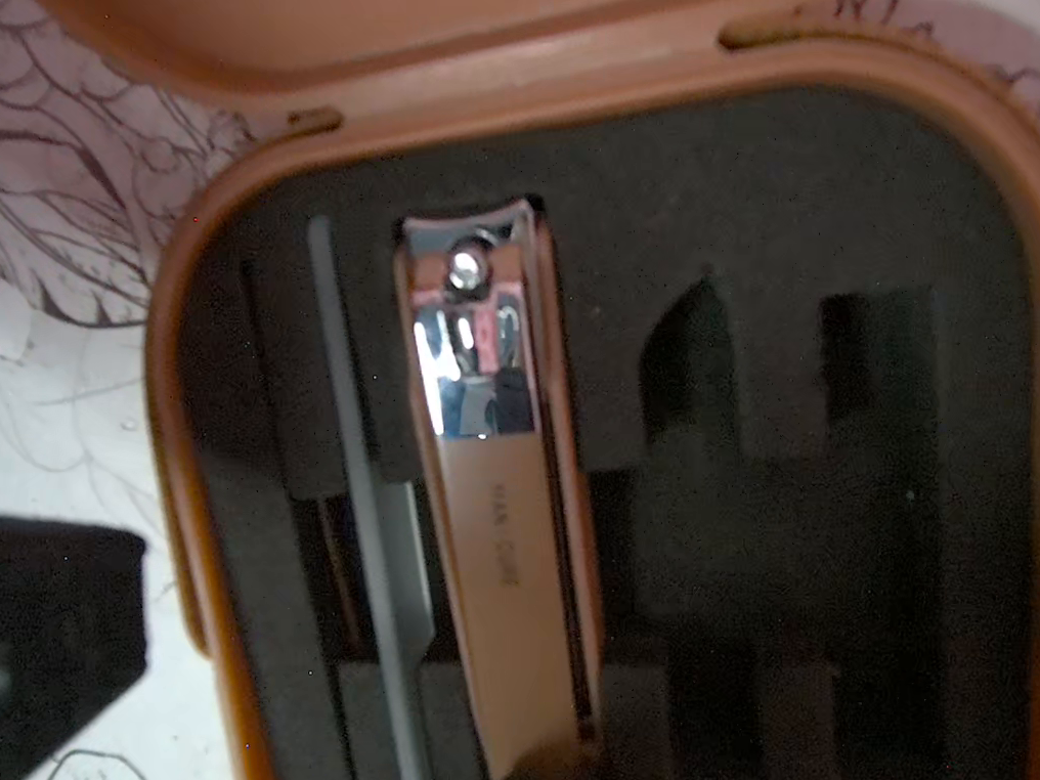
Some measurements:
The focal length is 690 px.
In the real world, the longest dimension of the small clipper at (471,267) is about 0.066 meters.
The small clipper at (471,267) appears at a camera distance of 0.081 meters.
For the small clipper at (471,267), the width is 0.019 meters.
